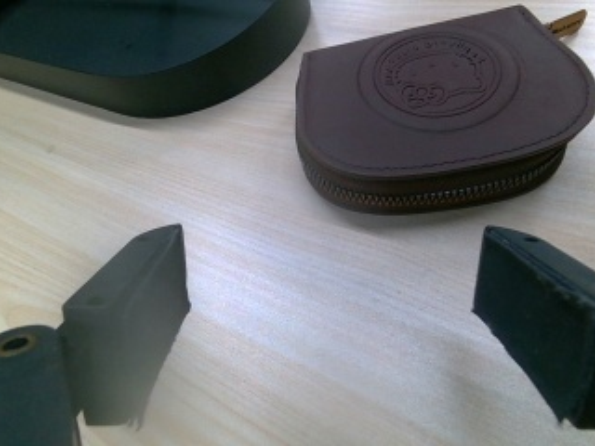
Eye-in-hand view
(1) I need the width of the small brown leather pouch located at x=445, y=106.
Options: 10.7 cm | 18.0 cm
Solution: 10.7 cm
